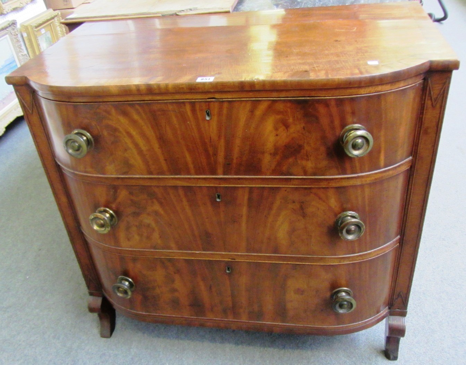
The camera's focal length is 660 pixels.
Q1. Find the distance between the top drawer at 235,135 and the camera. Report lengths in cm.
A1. 160.5cm.

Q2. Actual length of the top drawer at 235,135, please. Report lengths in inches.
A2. 35.2in.

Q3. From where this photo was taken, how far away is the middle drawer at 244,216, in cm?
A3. 173.3cm.

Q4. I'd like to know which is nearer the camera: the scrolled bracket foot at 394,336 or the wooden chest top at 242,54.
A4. The wooden chest top.

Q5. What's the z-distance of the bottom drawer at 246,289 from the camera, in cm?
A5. 187.5cm.

